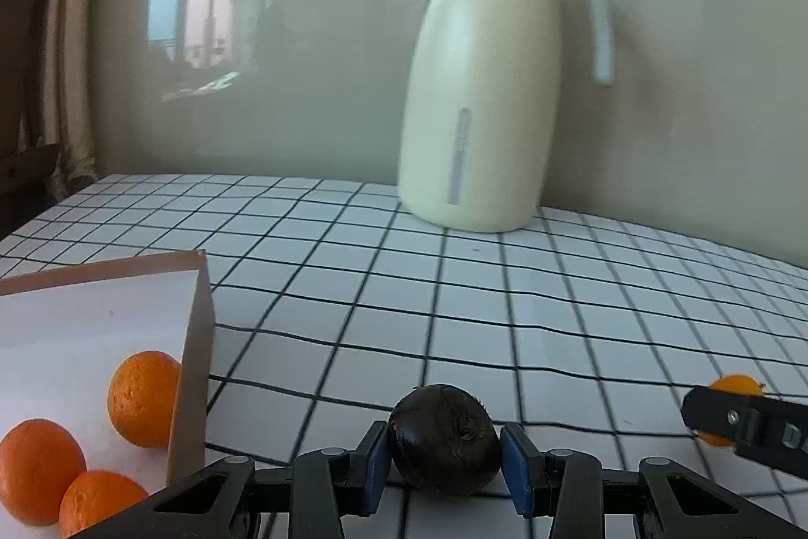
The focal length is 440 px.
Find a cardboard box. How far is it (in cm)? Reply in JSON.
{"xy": [81, 318], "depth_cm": 18.2}
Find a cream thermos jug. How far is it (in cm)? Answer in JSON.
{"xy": [484, 82], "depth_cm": 30.0}
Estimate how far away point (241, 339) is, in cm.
22.0
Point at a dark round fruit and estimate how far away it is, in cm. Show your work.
Location: (442, 434)
Opposite edges: (420, 388), (464, 495)
Size in the image = √((464 - 420)² + (495 - 388)²) = 116 px
Real size ≈ 3.9 cm
Distance = focal length × real size / size in the image = 440 × 3.9 / 116 = 14.8 cm
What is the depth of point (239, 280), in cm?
26.7
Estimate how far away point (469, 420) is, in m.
0.14
